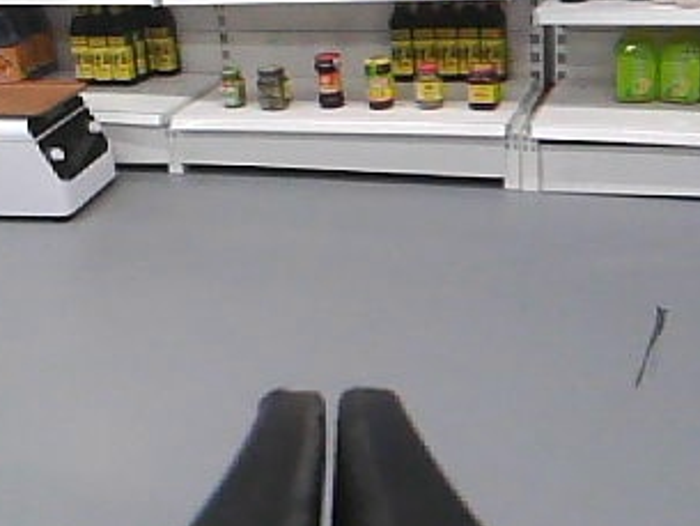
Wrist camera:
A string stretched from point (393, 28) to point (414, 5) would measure 0.08 metres.
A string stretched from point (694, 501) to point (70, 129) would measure 1.78 metres.
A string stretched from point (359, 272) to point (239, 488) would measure 2.25 metres.
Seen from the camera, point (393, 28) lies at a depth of 2.91 metres.
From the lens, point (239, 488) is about 0.10 metres away.
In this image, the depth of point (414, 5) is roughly 2.90 metres.
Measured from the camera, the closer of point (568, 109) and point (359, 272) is point (359, 272).
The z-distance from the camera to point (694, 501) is 1.61 metres.
